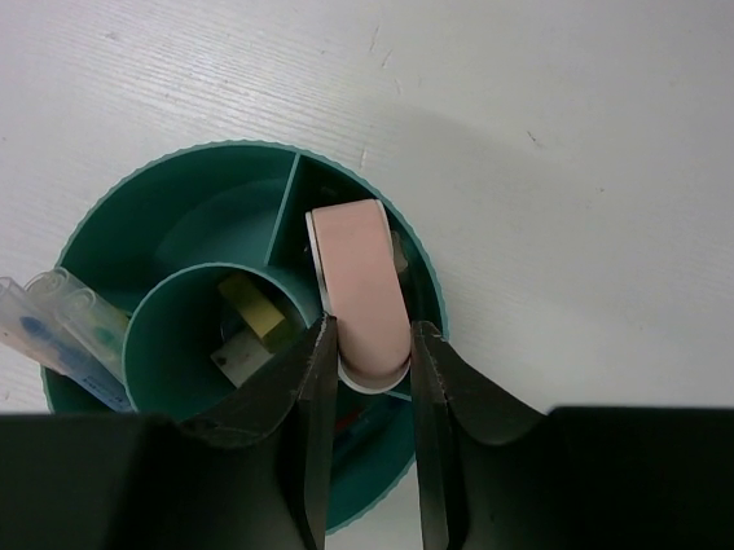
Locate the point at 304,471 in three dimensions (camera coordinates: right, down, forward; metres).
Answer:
(-0.010, 0.031, 0.081)

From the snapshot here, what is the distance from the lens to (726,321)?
267 mm

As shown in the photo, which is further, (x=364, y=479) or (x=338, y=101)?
(x=338, y=101)

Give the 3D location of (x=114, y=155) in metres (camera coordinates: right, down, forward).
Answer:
(-0.137, -0.065, 0.275)

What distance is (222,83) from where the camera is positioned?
0.891 ft

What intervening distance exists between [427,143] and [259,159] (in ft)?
0.34

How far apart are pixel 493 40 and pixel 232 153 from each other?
6.24 inches

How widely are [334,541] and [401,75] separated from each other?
253 mm

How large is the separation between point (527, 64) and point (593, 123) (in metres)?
0.05

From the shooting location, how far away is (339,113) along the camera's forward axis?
270 millimetres

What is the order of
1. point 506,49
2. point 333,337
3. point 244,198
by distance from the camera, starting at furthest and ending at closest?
point 506,49 > point 244,198 > point 333,337

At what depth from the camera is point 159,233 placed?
217mm

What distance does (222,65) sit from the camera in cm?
27.1

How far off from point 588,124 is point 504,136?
0.04 m

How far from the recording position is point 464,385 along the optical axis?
9.3cm

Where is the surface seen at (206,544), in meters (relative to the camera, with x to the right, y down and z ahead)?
(-0.015, 0.025, 0.048)

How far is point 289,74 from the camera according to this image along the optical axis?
270 millimetres

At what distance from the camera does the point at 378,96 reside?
0.27 metres

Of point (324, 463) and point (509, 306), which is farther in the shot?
point (509, 306)

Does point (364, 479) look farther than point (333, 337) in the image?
Yes

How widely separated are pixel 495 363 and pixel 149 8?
26.7 centimetres

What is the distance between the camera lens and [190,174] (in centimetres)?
20.3

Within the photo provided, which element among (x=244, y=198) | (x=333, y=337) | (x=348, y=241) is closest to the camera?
(x=333, y=337)
